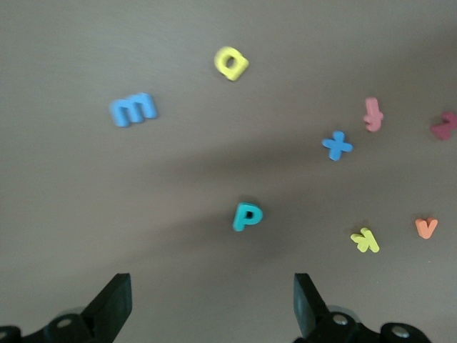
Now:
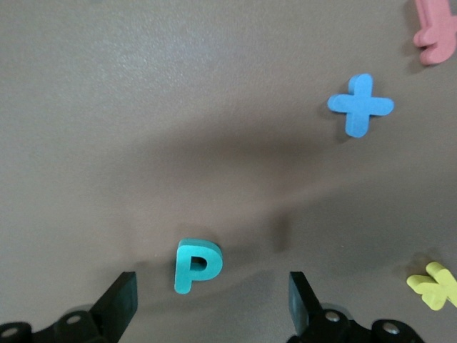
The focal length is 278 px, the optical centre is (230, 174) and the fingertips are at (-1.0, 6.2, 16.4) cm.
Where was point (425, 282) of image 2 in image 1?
[359, 236]
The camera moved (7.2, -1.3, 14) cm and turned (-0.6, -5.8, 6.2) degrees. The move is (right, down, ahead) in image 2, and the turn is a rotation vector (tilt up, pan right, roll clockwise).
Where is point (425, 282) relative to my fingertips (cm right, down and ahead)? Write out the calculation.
Same point in image 1: (359, 236)
Lens distortion: small
Corrected for the turn = (359, 236) rotated by (0.6, 5.8, -6.2) degrees = (401, 220)
Disparity in y = 220 - 282 = -62 px
Pixels from centre = 220 - 174 = 46 px
Depth = (focal length * move down - pixels from centre * move ahead) / disparity = (278 * (-1.3) - 46 * 14) / (-62) = (-361.4 - 644) / (-62) = -1005.4 / (-62) = 16.2 cm
Right of the camera = (x - centre x) * depth / focal length = (425 - 230) * 16.2 / 278 = 11.4 cm
Down from the camera = (y - centre y) * depth / focal length = (282 - 174) * 16.2 / 278 = 6.3 cm
Offset = (right, down, depth) - fingertips = (11.4, 6.3, 16.2) - (-1.0, 6.2, 16.4) = (12.4, 0.1, -0.2) cm
Between the fingers? no
